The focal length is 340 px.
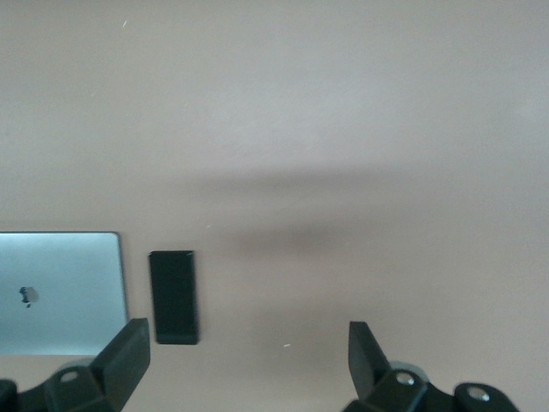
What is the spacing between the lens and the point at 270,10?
472 millimetres

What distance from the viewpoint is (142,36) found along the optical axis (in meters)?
0.486

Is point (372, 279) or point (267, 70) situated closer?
point (267, 70)

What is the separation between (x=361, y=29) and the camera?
0.471 meters

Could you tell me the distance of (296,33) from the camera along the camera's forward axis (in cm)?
47.6

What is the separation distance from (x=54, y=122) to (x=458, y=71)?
60.1cm

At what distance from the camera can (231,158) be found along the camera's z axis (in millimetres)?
511

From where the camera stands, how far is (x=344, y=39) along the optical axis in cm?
47.4

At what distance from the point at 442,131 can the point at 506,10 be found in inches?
6.95

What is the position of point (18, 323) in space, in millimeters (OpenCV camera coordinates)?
(-429, 198, 567)

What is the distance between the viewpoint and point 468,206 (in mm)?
507

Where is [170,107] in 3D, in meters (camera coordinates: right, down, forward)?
(-0.153, -0.146, 0.502)

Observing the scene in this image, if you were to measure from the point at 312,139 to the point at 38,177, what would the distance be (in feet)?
1.413

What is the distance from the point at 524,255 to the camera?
1.694ft

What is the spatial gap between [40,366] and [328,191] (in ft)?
1.877

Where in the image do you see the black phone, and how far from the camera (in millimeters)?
(173, 296), 544 millimeters

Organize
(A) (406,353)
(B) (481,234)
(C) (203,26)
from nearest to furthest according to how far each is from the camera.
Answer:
(C) (203,26), (B) (481,234), (A) (406,353)

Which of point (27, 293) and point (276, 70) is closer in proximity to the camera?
point (276, 70)
